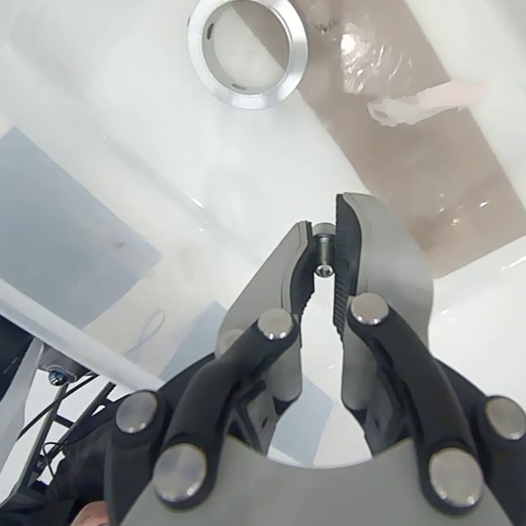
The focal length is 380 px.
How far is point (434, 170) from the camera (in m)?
0.191
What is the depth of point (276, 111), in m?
0.178
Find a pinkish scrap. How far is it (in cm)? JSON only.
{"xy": [427, 100], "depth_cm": 17.3}
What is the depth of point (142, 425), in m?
0.068
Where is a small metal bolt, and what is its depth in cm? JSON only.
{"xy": [321, 255], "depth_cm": 12.5}
